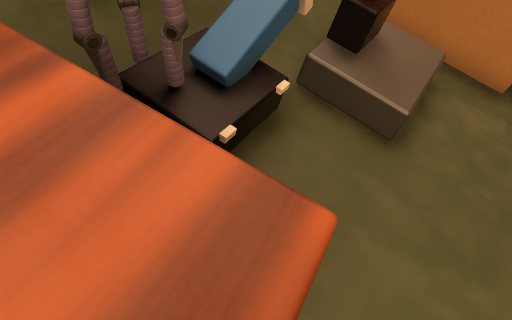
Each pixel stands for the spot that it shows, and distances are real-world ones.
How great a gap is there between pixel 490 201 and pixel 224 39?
0.978 ft

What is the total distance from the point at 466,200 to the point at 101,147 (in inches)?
14.13

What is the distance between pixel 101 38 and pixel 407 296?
0.29m

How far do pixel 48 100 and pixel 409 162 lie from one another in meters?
0.34

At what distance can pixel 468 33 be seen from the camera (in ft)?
1.69

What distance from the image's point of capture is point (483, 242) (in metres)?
0.35

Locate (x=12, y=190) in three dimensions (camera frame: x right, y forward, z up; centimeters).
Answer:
(-7.0, 11.5, -0.9)

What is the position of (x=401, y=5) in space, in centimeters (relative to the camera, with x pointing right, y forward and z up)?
(19.7, 54.1, 21.0)

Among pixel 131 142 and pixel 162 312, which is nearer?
pixel 162 312

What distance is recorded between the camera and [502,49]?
0.50m

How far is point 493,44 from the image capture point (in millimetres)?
506

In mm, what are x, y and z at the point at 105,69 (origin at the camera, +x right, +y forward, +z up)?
(-110, 291, 66)

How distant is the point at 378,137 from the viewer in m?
0.41

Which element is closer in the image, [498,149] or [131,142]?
[131,142]

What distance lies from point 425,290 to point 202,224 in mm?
247

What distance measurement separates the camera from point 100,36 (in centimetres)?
27.3

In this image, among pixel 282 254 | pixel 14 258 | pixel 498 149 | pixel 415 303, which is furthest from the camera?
pixel 498 149

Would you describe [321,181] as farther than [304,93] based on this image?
No

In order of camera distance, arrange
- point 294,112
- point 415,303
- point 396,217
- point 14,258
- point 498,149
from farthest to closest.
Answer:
point 498,149, point 294,112, point 396,217, point 415,303, point 14,258

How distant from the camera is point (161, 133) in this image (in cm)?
14.3

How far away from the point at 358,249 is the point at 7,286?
0.26 metres

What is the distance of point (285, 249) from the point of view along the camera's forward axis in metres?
0.13

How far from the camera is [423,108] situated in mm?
467
